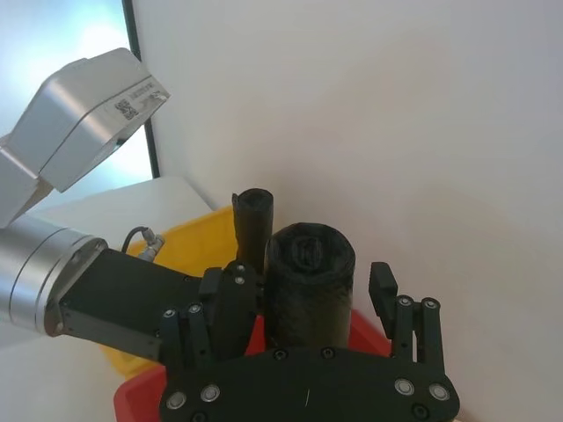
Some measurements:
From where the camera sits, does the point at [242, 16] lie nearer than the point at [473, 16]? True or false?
false
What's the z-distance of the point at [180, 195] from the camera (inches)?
27.0 inches
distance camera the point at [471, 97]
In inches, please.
8.8 inches
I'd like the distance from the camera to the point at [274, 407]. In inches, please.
3.9 inches
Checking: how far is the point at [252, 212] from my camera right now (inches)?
15.0 inches
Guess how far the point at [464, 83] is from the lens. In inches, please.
8.9 inches
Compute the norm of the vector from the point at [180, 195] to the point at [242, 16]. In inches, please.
14.8 inches
